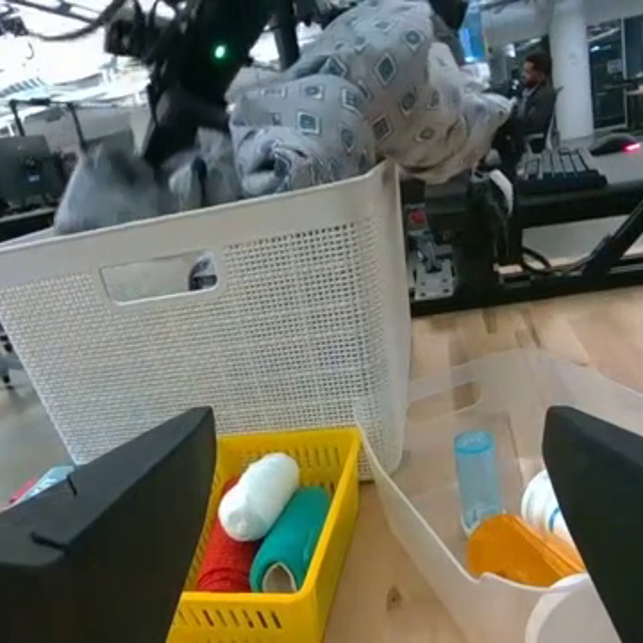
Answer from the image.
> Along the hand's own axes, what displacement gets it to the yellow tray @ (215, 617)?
66 mm left / 172 mm down / 117 mm forward.
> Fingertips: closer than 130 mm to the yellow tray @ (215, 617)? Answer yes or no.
No.
